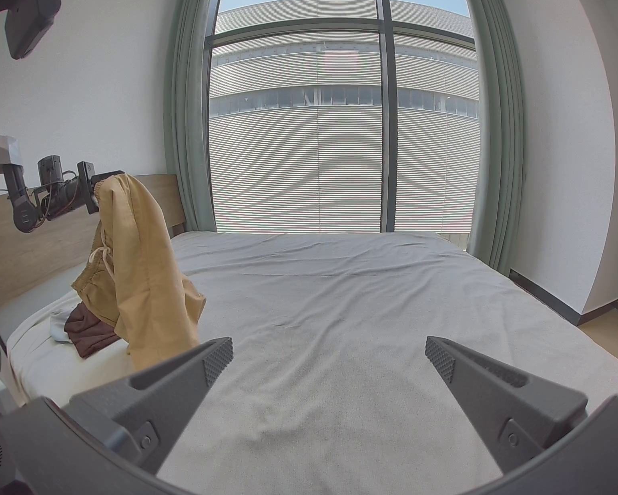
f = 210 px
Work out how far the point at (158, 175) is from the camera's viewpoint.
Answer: 127.2 centimetres
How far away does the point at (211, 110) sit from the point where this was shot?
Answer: 142.3 centimetres
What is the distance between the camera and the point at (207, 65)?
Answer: 128.1 centimetres
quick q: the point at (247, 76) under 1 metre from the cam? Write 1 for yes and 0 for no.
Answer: 0
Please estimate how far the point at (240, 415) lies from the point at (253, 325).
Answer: 26.3 centimetres
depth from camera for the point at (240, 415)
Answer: 31.2 centimetres
